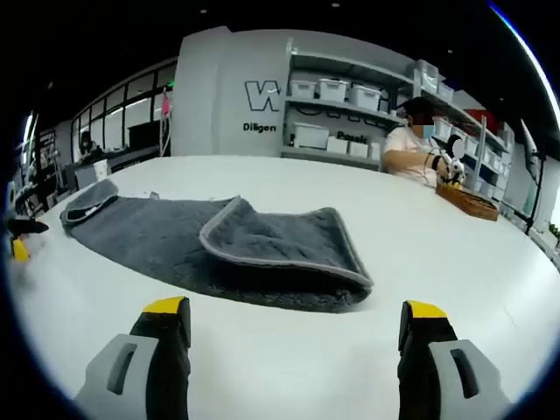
<question>Depth reading at the spot at pixel (360, 223) in centimeters?</question>
<answer>approximately 31.1 cm</answer>
<question>Which is farther out, the spot at pixel (354, 367) or the spot at pixel (224, 148)?</question>
<answer>the spot at pixel (224, 148)</answer>
<question>What distance separates the spot at pixel (377, 322) from the camera in centimeters?</question>
<answer>approximately 13.3 cm</answer>
